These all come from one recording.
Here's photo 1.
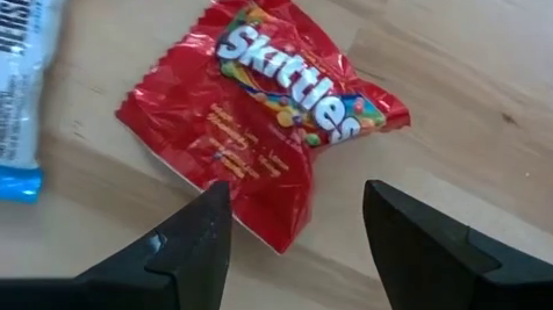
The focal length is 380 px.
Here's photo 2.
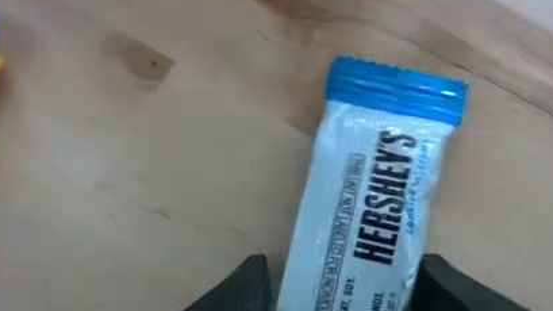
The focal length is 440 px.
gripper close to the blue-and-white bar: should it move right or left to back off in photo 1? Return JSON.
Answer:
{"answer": "right"}
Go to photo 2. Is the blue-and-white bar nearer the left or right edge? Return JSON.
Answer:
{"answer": "right"}
